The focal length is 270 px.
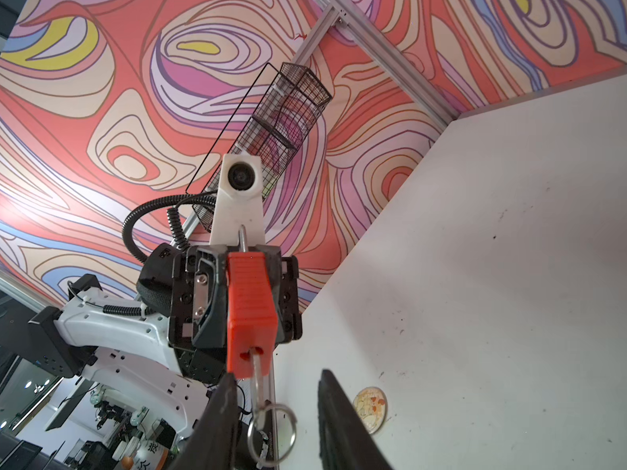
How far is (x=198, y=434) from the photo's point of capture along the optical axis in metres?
0.063

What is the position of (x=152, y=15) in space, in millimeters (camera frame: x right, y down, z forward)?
(-373, -479, 564)

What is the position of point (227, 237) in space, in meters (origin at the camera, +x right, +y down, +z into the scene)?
(-0.071, 0.002, 0.208)

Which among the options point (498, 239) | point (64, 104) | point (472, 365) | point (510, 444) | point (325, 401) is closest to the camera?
point (325, 401)

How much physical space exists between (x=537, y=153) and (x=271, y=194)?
0.509m

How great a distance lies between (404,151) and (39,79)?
0.918m

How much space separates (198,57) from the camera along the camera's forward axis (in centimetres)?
60.1

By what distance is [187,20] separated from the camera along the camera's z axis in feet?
1.907

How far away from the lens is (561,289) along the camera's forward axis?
0.295m

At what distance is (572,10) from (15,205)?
1141mm

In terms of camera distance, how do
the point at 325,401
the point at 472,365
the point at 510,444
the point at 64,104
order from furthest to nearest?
the point at 64,104
the point at 472,365
the point at 510,444
the point at 325,401

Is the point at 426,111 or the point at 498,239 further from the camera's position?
the point at 426,111

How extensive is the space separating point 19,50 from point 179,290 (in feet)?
2.608

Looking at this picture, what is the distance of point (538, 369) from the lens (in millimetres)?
269

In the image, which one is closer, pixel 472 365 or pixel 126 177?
pixel 472 365

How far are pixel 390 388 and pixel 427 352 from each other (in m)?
0.067

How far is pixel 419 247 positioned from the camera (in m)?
0.497

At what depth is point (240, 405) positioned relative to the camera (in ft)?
1.700

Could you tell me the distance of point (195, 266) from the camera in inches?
7.70

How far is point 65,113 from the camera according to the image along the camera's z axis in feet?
1.838

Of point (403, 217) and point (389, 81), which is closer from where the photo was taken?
point (403, 217)

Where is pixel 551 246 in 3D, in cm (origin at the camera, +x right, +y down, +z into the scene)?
(24.9, 1.2, 32.8)

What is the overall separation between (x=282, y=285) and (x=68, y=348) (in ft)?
1.112
